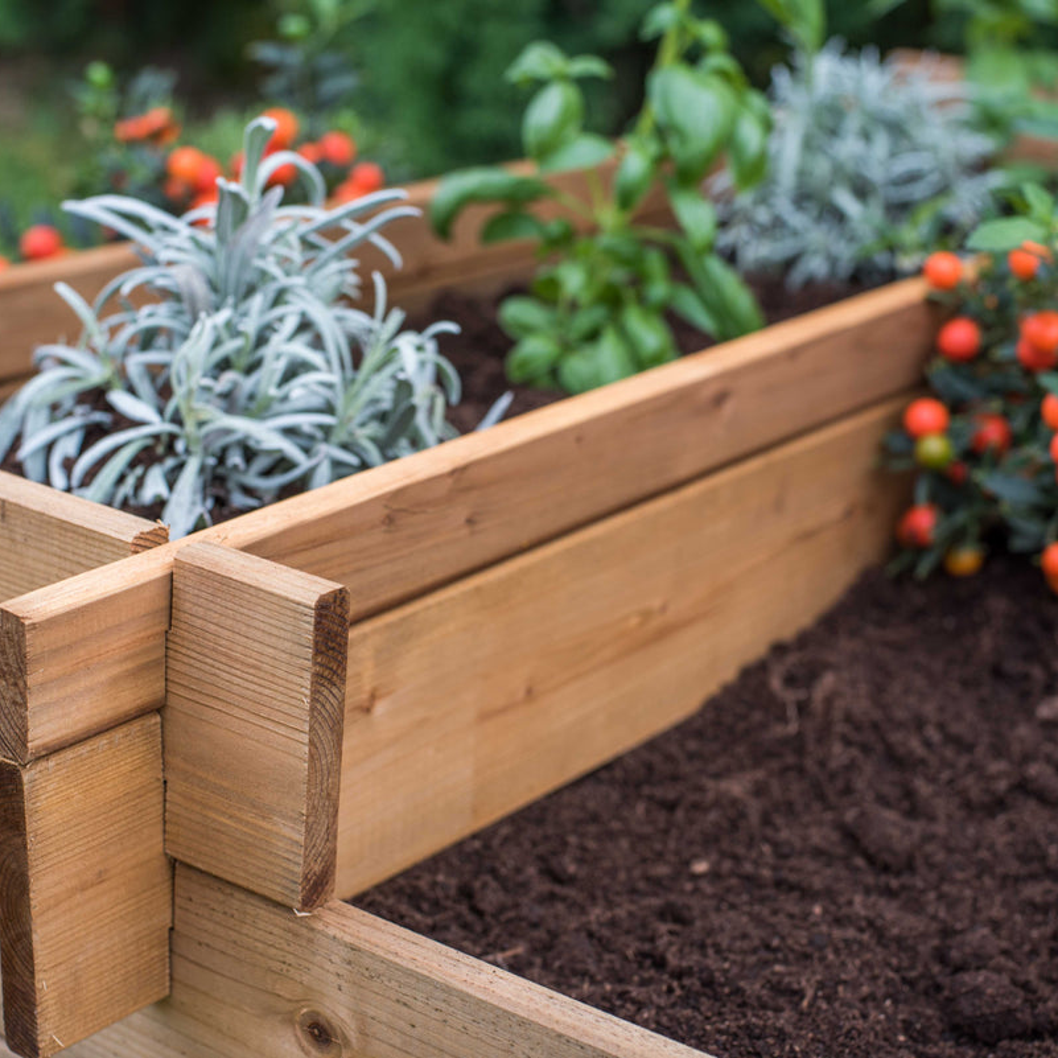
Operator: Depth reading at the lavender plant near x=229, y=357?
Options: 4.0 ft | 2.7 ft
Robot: 4.0 ft
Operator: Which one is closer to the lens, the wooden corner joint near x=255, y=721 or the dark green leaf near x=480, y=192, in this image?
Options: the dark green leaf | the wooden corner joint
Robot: the wooden corner joint
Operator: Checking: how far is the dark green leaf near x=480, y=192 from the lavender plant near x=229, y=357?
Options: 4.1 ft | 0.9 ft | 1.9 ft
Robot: 0.9 ft
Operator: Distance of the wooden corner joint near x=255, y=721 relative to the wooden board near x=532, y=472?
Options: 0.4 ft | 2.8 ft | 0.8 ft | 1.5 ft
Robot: 0.8 ft
